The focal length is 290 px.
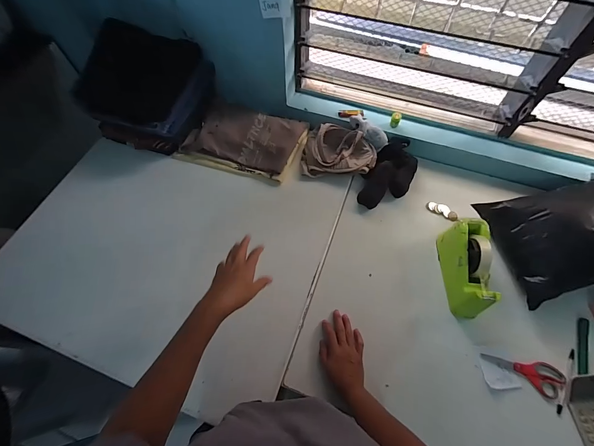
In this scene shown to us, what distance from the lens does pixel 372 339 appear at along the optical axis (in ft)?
2.063

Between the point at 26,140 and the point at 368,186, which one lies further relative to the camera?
the point at 26,140

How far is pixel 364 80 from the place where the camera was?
88.0cm

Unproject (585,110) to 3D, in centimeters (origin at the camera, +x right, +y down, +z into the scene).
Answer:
(75.3, -29.3, 74.9)

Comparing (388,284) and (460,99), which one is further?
(460,99)

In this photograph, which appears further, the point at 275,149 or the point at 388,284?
the point at 275,149

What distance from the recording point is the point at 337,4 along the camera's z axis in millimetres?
738

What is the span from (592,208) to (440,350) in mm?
456

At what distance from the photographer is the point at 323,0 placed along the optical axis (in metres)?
0.736

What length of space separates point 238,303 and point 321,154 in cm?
51.5

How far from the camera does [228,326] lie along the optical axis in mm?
629

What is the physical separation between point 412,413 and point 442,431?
61 millimetres

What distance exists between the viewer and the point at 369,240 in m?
0.738

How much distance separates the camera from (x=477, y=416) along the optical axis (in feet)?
1.839

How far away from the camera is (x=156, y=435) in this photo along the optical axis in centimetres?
35.4

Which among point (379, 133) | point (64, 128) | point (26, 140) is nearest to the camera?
point (379, 133)

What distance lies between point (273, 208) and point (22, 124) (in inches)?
31.71

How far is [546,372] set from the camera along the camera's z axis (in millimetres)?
589

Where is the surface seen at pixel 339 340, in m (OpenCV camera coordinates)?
(0.090, 0.247, 0.603)

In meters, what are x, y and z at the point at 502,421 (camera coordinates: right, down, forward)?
(0.396, 0.384, 0.555)

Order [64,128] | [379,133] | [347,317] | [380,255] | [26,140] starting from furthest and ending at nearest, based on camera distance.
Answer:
[64,128], [26,140], [379,133], [380,255], [347,317]

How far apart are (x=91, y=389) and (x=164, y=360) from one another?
0.966 metres

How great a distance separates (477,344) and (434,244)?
0.239 metres
